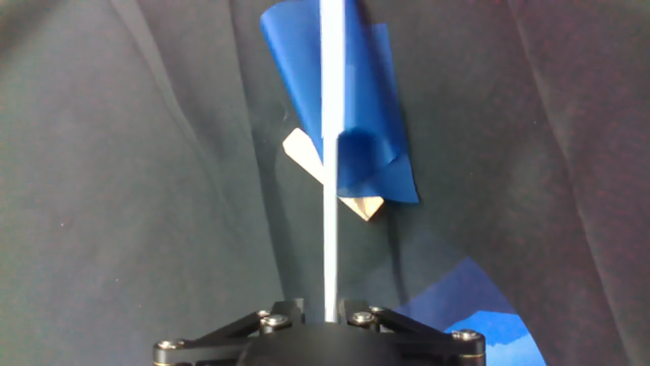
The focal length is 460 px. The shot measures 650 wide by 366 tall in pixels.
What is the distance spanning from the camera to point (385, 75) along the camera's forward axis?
12.90 inches

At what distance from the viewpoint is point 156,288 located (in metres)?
0.302

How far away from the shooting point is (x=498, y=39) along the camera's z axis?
0.339 meters

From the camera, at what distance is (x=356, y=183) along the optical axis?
29.2 centimetres

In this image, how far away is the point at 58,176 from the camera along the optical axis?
1.040 feet

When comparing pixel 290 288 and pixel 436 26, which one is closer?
pixel 290 288

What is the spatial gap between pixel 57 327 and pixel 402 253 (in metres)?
0.230

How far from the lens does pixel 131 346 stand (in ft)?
0.968

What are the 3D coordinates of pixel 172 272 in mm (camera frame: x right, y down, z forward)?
(-103, 62, 304)

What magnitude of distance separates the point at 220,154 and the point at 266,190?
0.137ft

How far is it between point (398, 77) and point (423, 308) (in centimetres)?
16.2

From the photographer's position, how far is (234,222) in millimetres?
311

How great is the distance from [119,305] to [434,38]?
286 mm

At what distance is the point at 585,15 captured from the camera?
0.343m

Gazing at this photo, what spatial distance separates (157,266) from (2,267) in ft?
0.338

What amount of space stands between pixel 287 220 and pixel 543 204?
0.175 meters

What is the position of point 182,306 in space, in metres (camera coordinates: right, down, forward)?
(-0.095, 0.083, 0.300)

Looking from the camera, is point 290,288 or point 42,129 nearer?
point 290,288

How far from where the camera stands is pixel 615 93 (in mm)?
331

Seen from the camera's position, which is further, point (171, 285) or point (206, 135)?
point (206, 135)

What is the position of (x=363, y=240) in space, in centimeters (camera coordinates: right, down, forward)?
(2.4, 4.2, 30.9)
